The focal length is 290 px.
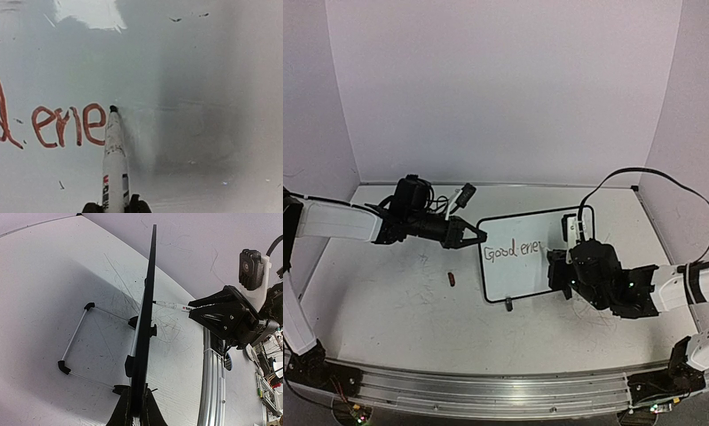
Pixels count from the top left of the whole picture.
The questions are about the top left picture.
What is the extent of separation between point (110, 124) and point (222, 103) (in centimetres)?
5.7

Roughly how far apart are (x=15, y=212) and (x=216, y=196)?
13.8 centimetres

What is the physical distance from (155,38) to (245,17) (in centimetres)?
4.3

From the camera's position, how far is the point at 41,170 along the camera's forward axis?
16.5 cm

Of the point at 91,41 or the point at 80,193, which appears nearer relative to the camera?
the point at 91,41

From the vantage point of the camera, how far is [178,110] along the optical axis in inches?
5.66

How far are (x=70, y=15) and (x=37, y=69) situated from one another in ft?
0.110

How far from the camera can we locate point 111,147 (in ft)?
0.399

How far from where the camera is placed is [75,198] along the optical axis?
0.173m

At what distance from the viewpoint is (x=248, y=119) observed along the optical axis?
14.4cm

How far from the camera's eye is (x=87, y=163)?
0.527ft

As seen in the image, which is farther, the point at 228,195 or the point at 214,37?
the point at 228,195

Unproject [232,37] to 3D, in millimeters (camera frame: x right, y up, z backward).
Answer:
(43, 31, -127)

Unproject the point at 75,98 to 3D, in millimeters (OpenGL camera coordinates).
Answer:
(-34, 4, -144)

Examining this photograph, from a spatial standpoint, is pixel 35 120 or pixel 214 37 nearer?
pixel 214 37

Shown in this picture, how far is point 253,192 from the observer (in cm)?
16.5

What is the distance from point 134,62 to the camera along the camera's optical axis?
134 mm

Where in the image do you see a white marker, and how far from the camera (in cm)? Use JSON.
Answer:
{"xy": [116, 162], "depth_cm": 11.4}
